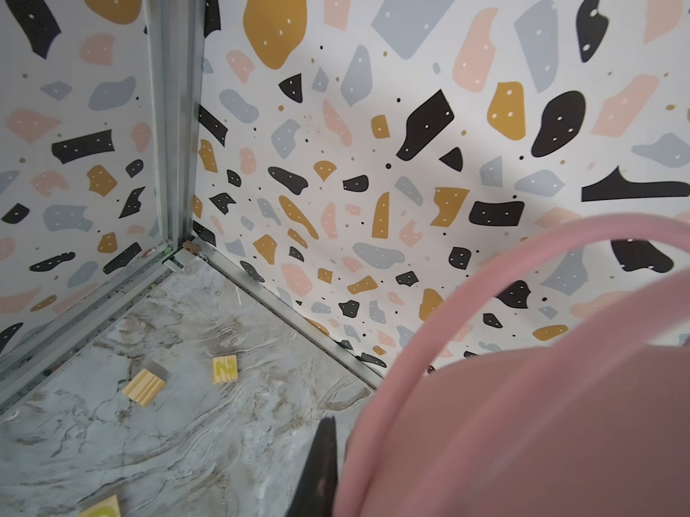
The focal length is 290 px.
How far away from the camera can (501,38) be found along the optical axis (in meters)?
0.200

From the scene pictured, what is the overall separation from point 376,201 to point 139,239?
362mm

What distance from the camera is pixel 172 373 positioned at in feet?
1.199

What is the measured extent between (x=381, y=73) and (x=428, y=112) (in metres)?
0.049

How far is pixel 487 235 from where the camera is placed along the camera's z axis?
0.284 meters

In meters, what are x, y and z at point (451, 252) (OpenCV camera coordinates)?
(0.115, -0.005, 0.312)

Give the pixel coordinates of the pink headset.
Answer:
(570,425)

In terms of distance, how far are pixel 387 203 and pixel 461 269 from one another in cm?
10.8

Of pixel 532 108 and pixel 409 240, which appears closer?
pixel 532 108

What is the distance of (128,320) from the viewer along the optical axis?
0.374 m

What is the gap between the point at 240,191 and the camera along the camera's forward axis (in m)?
0.388

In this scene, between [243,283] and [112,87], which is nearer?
[112,87]

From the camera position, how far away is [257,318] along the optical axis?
17.70 inches

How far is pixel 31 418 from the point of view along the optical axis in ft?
0.965

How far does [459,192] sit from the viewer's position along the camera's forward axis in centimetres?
27.1

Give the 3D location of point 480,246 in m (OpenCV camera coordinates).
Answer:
(0.138, -0.010, 0.293)

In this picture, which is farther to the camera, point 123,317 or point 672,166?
point 123,317

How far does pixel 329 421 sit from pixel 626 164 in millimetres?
266
